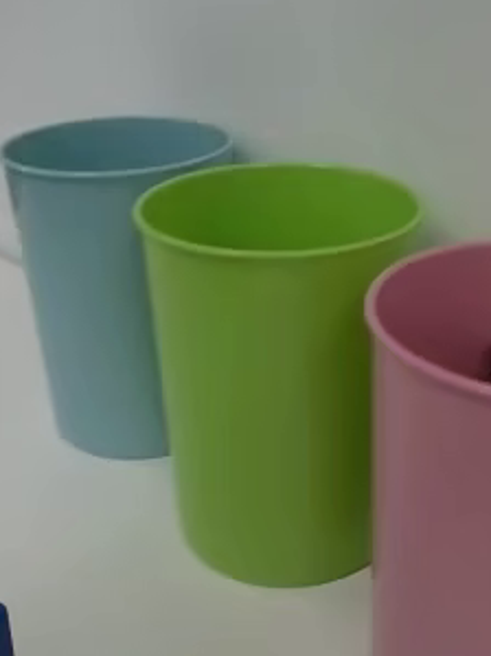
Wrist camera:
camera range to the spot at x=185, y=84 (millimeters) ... 687
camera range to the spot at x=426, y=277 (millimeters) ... 415
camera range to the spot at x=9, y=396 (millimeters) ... 745
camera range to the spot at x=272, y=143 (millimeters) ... 636
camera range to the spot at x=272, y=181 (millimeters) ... 567
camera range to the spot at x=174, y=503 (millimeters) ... 600
